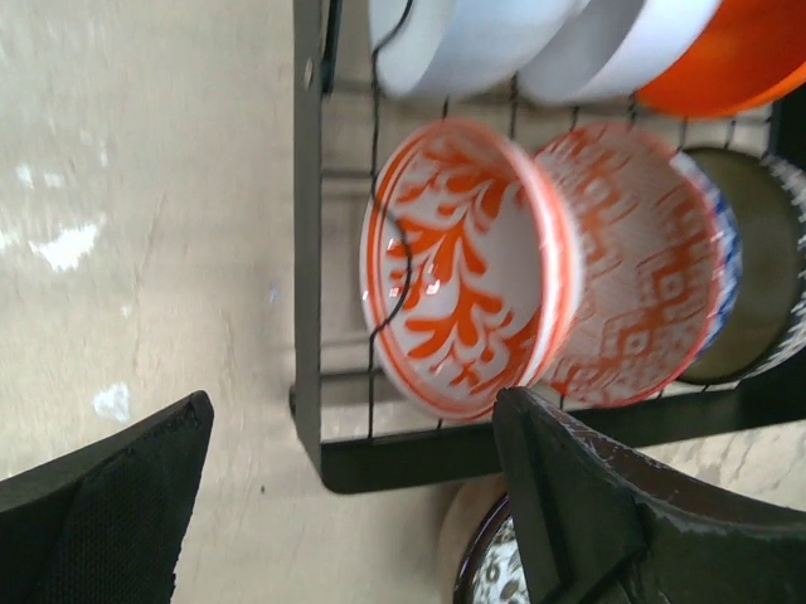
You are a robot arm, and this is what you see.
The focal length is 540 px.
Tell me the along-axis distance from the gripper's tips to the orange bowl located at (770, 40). 18.1 centimeters
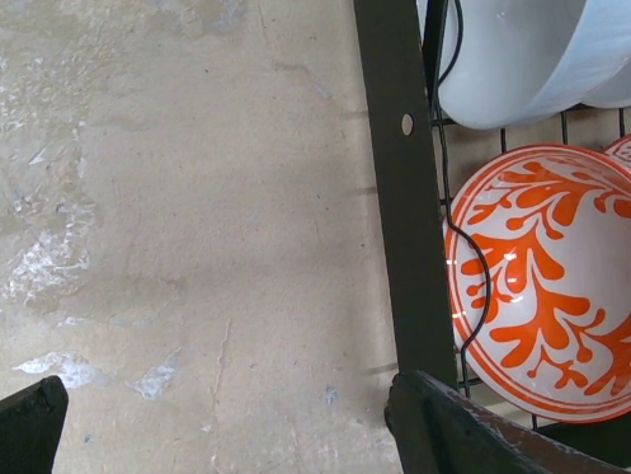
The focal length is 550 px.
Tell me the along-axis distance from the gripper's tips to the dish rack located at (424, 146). 9.7 centimeters
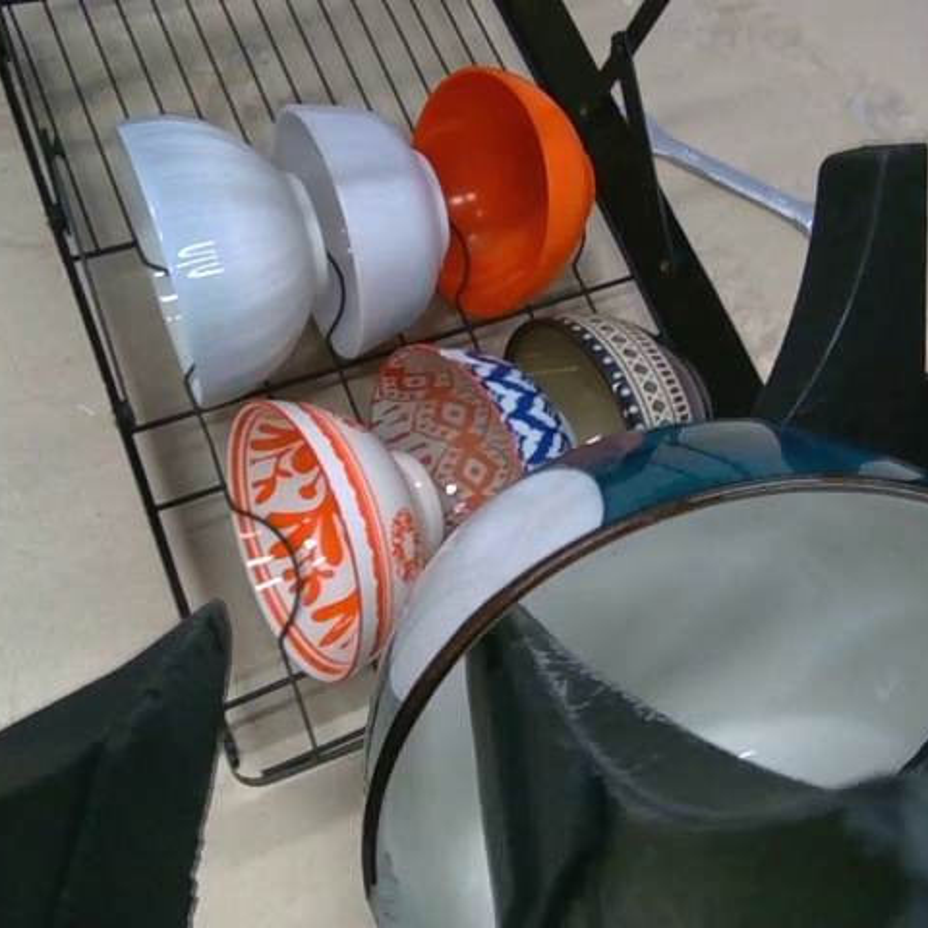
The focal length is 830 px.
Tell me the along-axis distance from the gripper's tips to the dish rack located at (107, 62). 38.0 centimeters
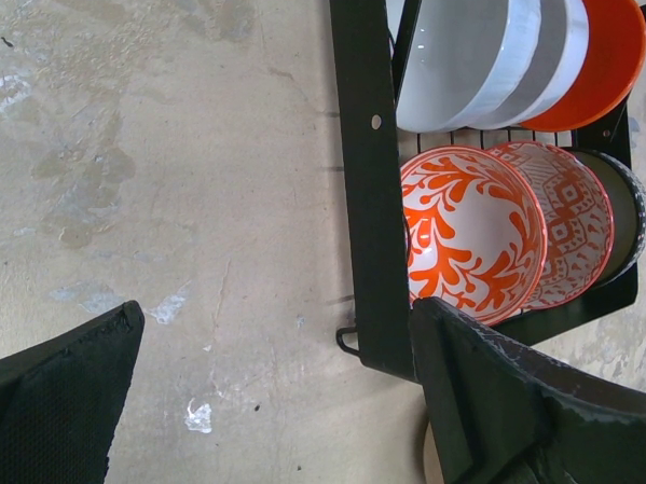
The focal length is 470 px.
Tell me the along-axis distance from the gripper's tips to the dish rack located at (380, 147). 13.2 centimeters
